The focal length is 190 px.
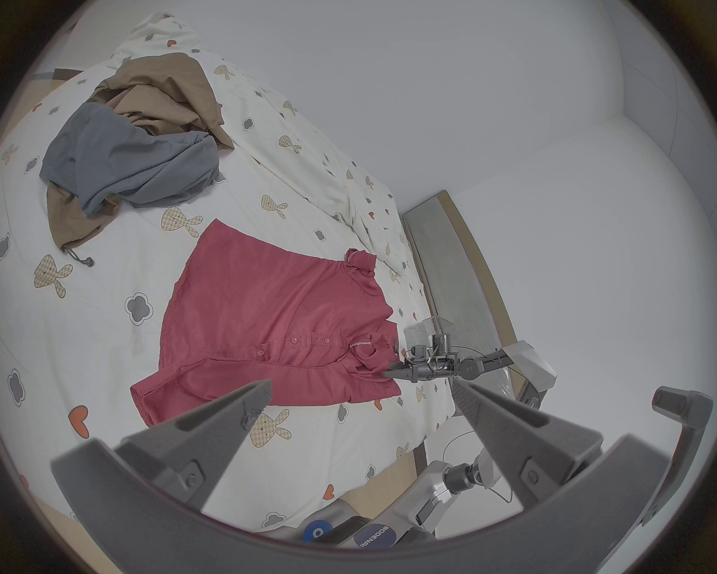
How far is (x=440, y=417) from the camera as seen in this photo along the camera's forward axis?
0.746 m

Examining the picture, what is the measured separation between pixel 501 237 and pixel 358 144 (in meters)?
1.114

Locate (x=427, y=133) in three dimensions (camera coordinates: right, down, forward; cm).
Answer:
(40.4, -91.0, 91.6)

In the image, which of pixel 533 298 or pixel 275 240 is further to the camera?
pixel 533 298

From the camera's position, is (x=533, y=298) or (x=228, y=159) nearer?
(x=228, y=159)

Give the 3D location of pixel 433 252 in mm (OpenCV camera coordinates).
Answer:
(529, -248, 1306)

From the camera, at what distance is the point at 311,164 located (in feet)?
1.936

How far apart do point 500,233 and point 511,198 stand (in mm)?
320

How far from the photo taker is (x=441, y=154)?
1062 mm

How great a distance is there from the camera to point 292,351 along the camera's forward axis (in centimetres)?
34.7

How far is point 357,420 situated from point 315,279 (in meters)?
0.363

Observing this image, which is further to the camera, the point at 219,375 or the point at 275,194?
the point at 275,194

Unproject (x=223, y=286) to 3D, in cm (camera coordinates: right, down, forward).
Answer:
(-24.4, -0.2, 30.8)

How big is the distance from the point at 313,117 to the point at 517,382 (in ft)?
5.566

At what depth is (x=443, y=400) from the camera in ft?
2.726

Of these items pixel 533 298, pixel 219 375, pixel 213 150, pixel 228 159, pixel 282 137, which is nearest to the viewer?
pixel 219 375

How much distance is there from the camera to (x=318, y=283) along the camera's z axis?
50.1cm

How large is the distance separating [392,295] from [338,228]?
1.182 ft

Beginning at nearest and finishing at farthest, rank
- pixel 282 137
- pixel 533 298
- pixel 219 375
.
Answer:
pixel 219 375 < pixel 282 137 < pixel 533 298

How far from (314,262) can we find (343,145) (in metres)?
0.847

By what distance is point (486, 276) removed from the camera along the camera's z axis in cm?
106.6

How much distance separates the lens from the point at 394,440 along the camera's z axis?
481mm

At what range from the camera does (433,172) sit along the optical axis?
1.201 meters
